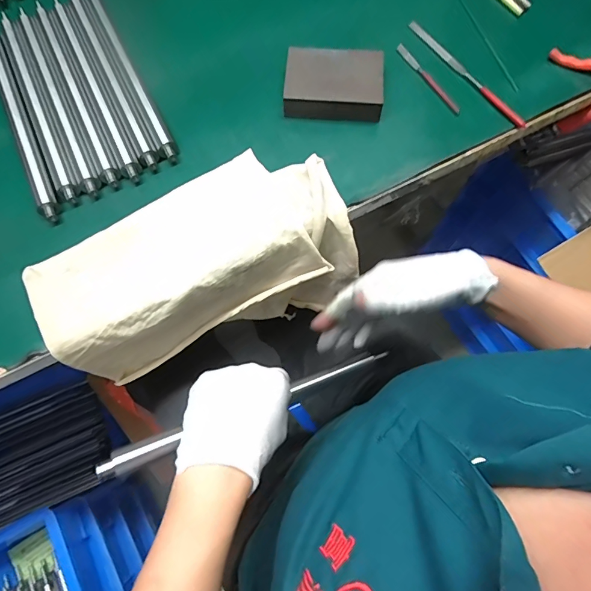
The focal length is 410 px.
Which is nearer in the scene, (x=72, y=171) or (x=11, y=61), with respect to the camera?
(x=72, y=171)

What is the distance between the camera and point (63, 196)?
1.254 ft

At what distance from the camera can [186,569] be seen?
0.25 m

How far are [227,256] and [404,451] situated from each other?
217mm

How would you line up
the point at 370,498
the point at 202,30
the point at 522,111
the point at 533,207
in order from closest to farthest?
1. the point at 370,498
2. the point at 522,111
3. the point at 202,30
4. the point at 533,207

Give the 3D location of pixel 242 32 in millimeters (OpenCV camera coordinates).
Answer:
(-66, -327, 514)

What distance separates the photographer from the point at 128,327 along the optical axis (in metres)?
0.35

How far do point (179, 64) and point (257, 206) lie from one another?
24.3cm

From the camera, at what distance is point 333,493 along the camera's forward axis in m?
0.24

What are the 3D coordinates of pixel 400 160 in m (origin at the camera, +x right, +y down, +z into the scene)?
(0.103, -0.132, 0.406)

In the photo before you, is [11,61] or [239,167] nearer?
[239,167]

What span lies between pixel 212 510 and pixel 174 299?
17.0 centimetres

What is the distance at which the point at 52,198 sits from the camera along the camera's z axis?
37.8 cm

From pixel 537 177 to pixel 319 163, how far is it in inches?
18.53

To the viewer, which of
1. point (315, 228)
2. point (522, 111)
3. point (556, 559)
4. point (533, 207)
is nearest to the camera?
point (556, 559)

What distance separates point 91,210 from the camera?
1.314 ft

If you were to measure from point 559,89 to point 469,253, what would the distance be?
0.764 feet

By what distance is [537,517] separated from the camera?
17.9 centimetres

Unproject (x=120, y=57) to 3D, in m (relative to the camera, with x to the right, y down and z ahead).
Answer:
(-0.186, -0.254, 0.441)

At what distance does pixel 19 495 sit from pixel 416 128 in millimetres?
1057

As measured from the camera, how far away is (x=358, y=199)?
0.39 meters

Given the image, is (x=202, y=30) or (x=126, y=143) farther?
(x=202, y=30)

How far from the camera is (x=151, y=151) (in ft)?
1.30
